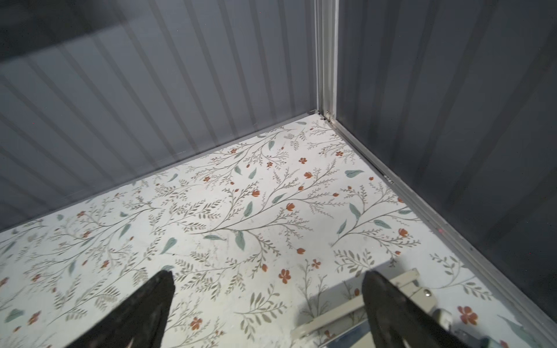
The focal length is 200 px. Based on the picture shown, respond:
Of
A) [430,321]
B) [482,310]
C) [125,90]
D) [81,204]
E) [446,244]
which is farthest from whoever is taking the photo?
[81,204]

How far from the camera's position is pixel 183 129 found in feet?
1.59

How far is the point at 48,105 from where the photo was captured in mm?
377

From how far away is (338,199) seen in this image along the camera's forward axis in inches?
13.20

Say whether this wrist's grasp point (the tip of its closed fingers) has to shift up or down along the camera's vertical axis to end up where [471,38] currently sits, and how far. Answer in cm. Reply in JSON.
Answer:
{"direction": "up", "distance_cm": 18.0}

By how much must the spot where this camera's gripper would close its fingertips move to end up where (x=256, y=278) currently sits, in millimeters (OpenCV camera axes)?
(-20, 92, 183)

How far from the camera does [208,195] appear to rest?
0.40 metres

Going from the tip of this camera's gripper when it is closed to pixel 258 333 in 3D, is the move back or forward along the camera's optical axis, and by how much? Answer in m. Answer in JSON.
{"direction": "forward", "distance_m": 0.141}

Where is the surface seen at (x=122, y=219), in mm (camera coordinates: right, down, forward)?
(-307, 95, 407)

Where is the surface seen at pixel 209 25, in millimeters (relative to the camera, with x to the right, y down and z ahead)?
(-117, -263, 378)

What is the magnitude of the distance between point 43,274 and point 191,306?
0.32 m

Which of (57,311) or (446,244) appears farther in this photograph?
(57,311)

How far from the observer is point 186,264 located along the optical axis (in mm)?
312

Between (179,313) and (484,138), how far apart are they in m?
0.43

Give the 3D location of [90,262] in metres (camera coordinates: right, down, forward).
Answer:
(-0.324, 0.155, 0.351)

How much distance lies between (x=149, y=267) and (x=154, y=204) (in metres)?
0.14

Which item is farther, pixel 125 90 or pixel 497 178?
pixel 125 90

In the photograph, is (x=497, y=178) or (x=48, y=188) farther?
(x=48, y=188)

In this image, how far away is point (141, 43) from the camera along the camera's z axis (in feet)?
1.19

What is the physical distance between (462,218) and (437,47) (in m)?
0.22

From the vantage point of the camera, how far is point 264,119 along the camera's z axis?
0.54 metres

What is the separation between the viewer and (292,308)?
24.6 centimetres

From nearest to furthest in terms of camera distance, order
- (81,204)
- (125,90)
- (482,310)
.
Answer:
1. (482,310)
2. (125,90)
3. (81,204)

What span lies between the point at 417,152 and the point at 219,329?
0.38 m

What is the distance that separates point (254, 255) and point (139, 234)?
23.6 centimetres

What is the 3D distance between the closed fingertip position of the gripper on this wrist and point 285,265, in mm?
202

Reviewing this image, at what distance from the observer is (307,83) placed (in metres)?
0.51
